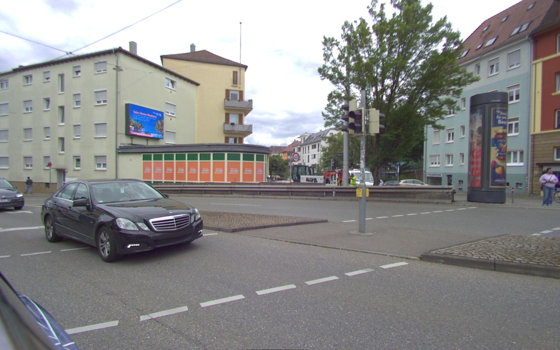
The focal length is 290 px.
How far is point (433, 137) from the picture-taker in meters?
39.7

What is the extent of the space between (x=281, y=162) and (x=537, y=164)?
28.0 metres

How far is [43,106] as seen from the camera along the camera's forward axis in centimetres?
2975

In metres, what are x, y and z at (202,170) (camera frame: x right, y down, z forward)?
(-5.62, -0.24, 22.36)

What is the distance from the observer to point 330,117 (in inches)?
751

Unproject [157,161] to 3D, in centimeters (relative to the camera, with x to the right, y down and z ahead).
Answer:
(-972, -99, 2401)

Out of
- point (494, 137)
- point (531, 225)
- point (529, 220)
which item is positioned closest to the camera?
point (531, 225)

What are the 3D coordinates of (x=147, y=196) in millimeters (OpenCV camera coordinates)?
(-3120, 521, 7088)

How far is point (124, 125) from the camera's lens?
85.9ft

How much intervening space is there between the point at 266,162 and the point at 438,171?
26.7m

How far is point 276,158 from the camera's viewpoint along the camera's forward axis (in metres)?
41.8

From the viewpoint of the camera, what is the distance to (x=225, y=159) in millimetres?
21793

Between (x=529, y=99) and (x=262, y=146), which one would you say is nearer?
(x=262, y=146)

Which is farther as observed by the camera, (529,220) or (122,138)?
(122,138)

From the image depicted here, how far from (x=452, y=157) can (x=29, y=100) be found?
49078 millimetres

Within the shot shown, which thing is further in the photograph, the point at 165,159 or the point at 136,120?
the point at 136,120

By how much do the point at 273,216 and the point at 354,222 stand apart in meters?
2.49

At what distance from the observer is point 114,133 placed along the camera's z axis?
25973 millimetres

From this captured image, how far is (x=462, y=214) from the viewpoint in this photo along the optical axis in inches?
399

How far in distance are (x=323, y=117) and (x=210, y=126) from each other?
20.1 meters

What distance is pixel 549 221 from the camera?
8.41 meters

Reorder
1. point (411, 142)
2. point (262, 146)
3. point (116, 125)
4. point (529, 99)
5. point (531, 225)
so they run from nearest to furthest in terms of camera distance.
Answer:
point (531, 225) < point (411, 142) < point (262, 146) < point (116, 125) < point (529, 99)

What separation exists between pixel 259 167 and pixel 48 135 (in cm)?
2307
